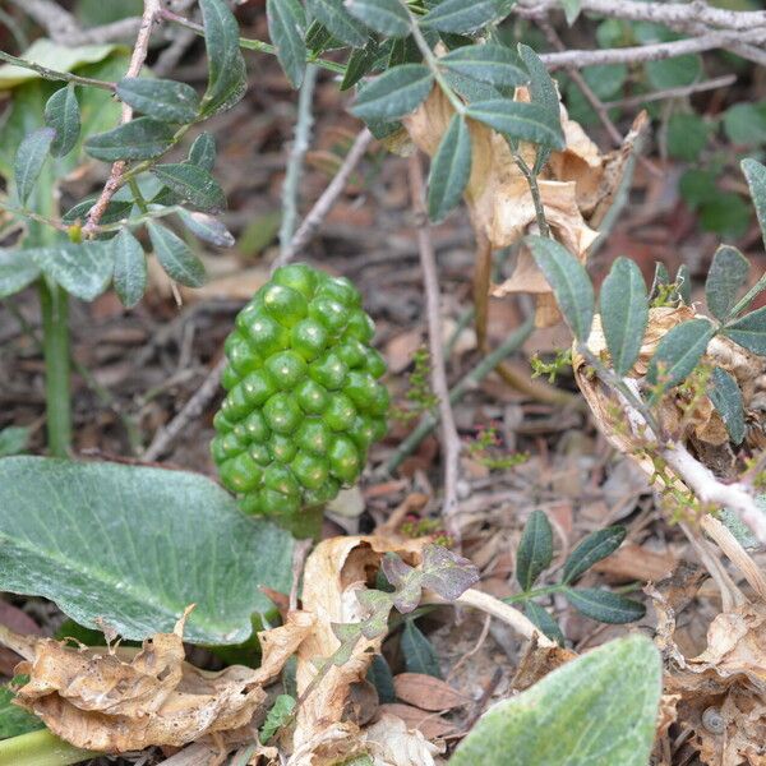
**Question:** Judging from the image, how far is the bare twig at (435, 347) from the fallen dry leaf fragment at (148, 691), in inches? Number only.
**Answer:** 7.2

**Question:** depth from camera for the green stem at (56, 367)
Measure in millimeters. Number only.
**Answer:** 608

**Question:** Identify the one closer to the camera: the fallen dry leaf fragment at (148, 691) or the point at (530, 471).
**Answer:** fallen dry leaf fragment at (148, 691)

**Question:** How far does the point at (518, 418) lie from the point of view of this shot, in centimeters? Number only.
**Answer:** 63.1

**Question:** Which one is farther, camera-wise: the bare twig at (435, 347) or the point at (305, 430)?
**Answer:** bare twig at (435, 347)

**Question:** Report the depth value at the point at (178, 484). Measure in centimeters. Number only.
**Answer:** 51.5

